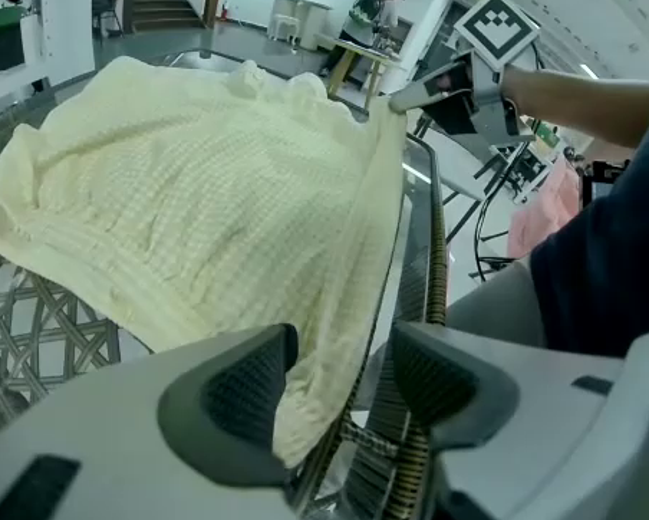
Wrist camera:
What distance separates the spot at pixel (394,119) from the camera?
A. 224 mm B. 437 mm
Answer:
A
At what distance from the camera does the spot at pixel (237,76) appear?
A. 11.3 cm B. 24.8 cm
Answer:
B
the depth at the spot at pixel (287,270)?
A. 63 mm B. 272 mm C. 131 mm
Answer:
C
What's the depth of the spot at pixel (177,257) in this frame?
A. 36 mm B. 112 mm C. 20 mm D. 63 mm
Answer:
B
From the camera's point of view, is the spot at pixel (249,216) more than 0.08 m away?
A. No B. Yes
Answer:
B
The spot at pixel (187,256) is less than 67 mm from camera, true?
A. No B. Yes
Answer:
A
